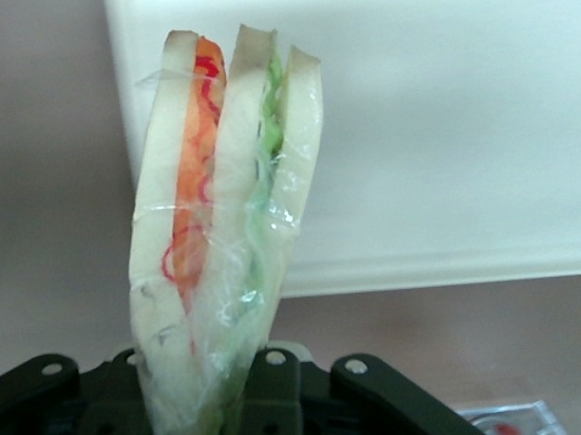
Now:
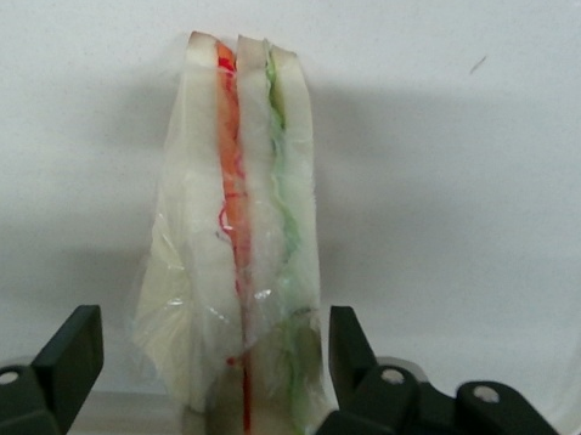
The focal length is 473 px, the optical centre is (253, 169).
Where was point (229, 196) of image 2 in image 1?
moved
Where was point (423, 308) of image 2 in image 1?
[566, 157]
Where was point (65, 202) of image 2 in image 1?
hidden
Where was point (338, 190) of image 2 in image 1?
[495, 68]
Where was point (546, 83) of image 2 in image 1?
out of view
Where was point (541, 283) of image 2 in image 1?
out of view
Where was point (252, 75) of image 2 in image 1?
moved
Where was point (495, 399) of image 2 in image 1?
on the gripper
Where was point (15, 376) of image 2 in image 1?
on the gripper
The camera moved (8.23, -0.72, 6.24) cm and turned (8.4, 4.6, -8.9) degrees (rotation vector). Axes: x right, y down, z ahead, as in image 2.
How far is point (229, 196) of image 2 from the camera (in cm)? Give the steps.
Same point in image 1: it moved, so can't triangulate
Depth by eye ≈ 15.5 cm
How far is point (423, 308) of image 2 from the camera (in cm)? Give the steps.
Same point in image 1: (566, 157)
Lens distortion: small
Without the rotation = (566, 157) rotated by (-8.4, -4.6, 8.9) degrees = (511, 270)
Disparity in x = 511 − 423 = 88 px
Pixels from centre = 511 − 253 = 258 px
Depth = (focal length × move right − pixels from centre × move ahead) ÷ disparity = (473 × 8.23 − 258 × 6.24) ÷ 88 = (3892.79 − 1609.92) ÷ 88 = 2282.87 ÷ 88 = 25.9 cm
